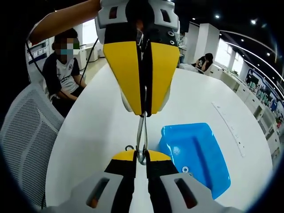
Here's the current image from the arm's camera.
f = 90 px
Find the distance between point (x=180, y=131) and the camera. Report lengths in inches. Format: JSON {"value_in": 7.2}
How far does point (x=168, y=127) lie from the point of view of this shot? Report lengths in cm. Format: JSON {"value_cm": 16.9}
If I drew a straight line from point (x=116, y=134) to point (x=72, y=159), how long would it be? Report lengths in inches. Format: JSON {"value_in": 4.9}
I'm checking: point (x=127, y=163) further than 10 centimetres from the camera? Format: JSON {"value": false}
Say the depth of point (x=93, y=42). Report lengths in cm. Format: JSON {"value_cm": 311.1}
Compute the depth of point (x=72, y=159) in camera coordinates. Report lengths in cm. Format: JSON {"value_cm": 13.6}
